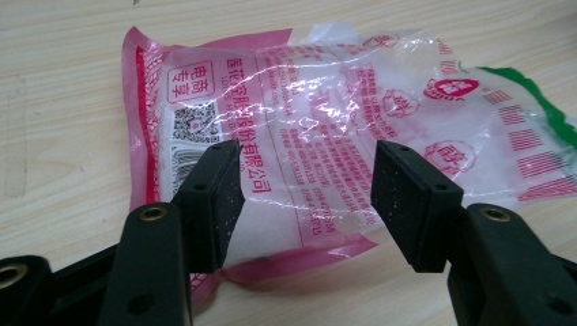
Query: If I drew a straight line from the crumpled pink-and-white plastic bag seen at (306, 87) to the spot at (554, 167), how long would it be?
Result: approximately 5 in
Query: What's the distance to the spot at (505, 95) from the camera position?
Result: approximately 6 in
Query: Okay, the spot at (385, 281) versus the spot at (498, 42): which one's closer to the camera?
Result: the spot at (385, 281)
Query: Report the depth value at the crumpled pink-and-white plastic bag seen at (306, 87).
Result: approximately 6 in
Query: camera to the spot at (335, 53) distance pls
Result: approximately 6 in
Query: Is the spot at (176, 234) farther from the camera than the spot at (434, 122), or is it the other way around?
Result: the spot at (434, 122)
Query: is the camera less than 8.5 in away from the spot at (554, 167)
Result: yes
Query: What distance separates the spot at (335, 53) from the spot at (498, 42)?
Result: approximately 6 in
